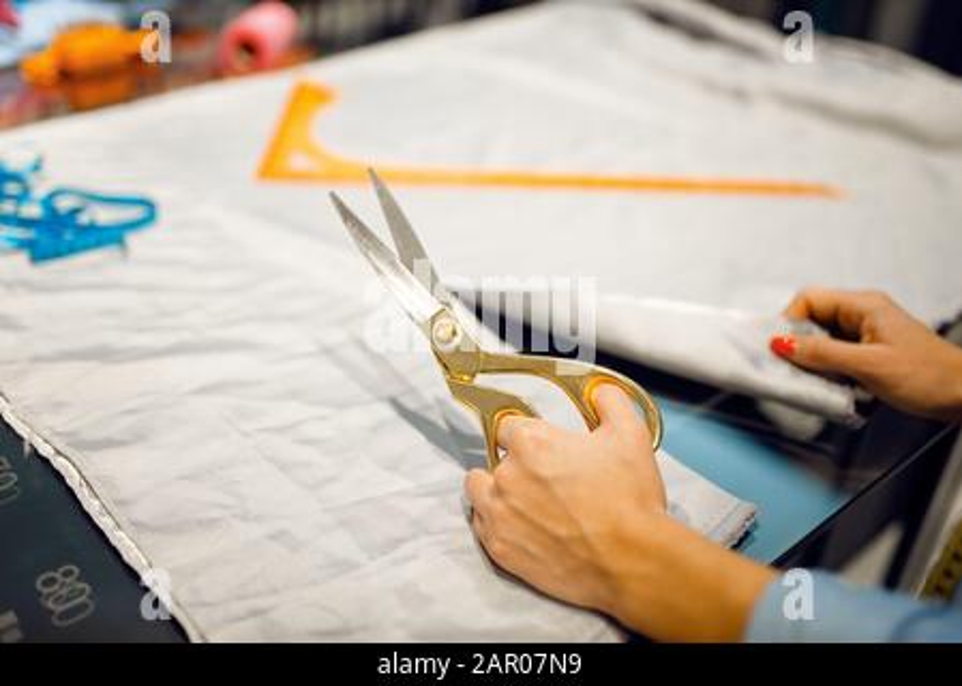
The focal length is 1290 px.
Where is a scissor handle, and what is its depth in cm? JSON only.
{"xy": [577, 384], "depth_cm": 74.9}
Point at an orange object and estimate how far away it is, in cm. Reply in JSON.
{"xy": [331, 166], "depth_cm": 109.6}
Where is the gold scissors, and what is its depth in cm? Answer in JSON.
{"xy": [463, 344], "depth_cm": 75.6}
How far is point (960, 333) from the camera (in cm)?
98.5
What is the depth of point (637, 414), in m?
0.729
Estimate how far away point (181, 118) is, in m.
1.145
